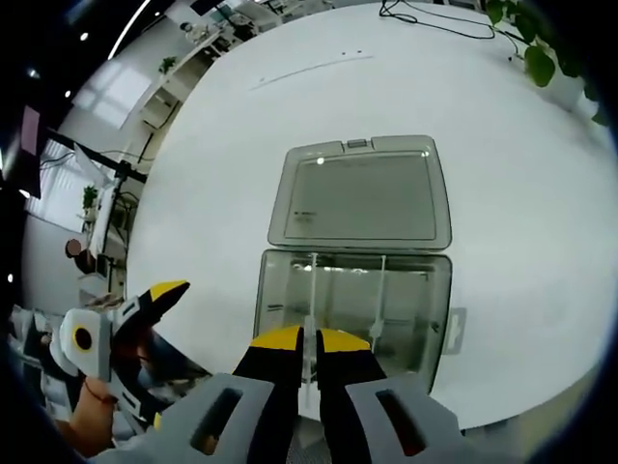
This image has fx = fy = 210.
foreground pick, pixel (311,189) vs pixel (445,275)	pixel (445,275)
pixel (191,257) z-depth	30.1cm
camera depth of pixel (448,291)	11.6cm
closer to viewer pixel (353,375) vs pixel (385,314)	pixel (353,375)
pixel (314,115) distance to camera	26.6cm
